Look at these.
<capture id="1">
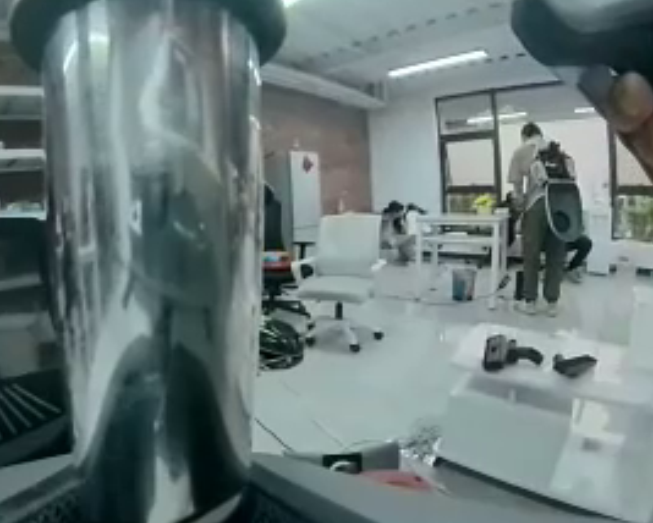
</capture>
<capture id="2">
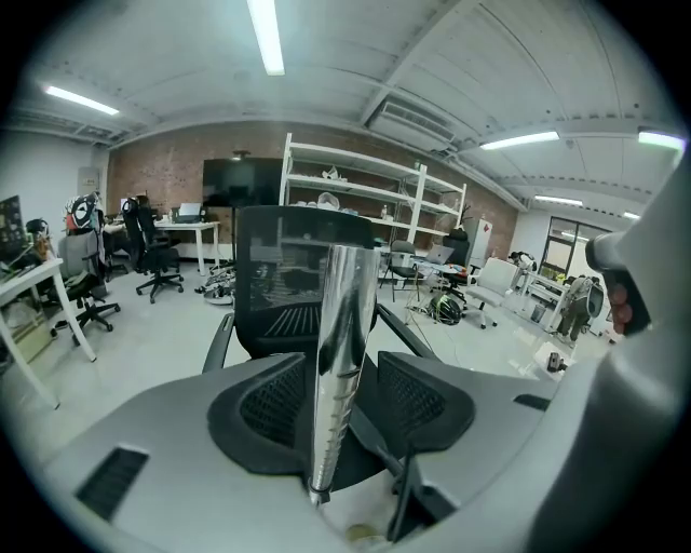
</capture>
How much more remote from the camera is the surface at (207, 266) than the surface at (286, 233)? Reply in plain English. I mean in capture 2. The surface at (207, 266) is farther by 6.3 ft.
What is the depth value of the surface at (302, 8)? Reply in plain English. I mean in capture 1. The camera is 12.3 ft from the surface at (302, 8).
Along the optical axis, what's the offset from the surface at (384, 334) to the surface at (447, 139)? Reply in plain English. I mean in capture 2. About 1.5 ft.
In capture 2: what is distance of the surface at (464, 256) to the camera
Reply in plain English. Around 8.5 ft.
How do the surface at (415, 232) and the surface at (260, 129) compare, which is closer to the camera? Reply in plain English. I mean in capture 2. The nearer one is the surface at (260, 129).
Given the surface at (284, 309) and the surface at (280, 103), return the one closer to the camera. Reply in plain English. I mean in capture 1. The surface at (284, 309) is the nearer one.
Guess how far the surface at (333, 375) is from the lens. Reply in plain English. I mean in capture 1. Close to 7.5 ft.
